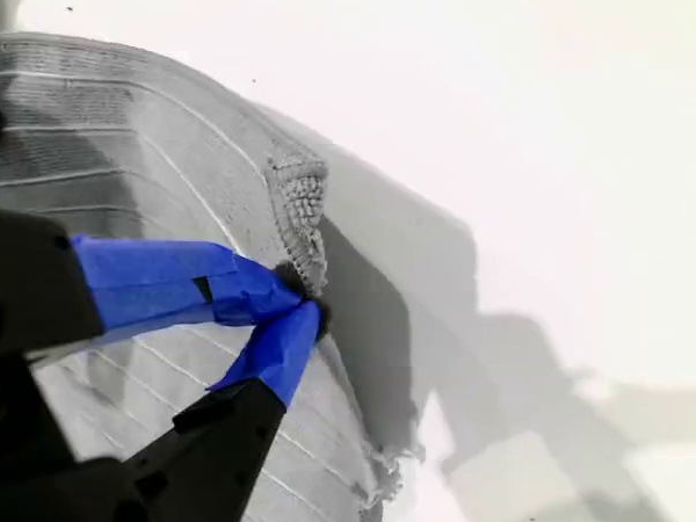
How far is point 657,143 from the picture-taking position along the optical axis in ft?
0.465

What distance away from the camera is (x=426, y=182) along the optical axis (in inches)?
6.97

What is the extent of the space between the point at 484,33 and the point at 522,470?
0.144 metres

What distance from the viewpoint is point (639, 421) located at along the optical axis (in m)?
0.156

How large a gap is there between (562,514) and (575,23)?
153 mm

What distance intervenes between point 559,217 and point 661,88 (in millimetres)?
43

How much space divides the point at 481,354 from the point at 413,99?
0.090 metres

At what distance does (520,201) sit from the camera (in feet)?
0.533

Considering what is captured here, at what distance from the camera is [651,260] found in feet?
0.481

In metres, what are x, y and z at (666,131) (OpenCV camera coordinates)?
(0.086, -0.035, 0.140)

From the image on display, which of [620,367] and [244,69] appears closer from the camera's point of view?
[620,367]

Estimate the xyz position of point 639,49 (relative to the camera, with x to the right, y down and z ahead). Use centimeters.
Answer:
(7.8, -5.7, 14.0)

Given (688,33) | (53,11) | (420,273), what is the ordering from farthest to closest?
(53,11) > (420,273) > (688,33)

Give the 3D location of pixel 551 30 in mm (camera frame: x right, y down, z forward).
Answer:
(59, -67, 151)

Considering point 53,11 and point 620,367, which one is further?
point 53,11

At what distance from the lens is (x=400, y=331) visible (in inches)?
7.58

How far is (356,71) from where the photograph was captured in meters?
0.186

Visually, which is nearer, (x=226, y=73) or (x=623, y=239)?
(x=623, y=239)

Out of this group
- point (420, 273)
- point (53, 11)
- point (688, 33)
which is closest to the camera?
point (688, 33)

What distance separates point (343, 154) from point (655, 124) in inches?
3.89

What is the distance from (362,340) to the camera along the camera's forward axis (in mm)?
202

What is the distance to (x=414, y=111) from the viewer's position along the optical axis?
0.177 metres

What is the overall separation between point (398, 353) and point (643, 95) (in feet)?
0.373
